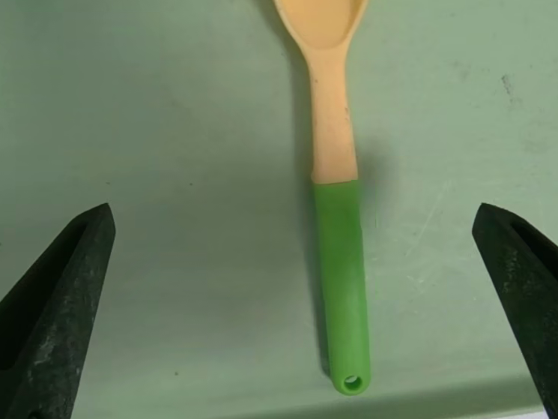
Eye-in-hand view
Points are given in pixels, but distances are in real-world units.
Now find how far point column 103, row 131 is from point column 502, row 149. Roughly 138 millimetres
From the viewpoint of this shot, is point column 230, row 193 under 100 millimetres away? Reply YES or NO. NO
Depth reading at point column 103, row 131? Roughly 164 millimetres
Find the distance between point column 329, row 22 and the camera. Roughly 153 millimetres
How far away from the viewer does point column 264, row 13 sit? Roughly 162 millimetres
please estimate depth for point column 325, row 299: Roughly 168 millimetres
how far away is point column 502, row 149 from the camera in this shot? Roughly 173 millimetres
